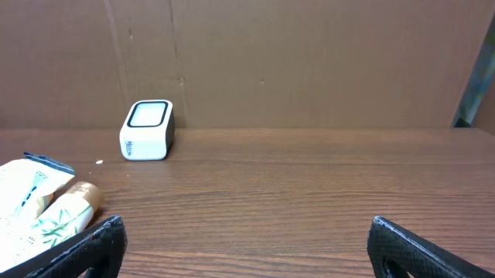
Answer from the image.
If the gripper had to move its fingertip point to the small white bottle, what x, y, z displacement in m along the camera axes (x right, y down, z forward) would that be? (-0.223, 0.066, 0.213)
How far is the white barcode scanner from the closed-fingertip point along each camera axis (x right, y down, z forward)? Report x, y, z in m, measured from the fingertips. (-0.190, -0.055, 0.400)
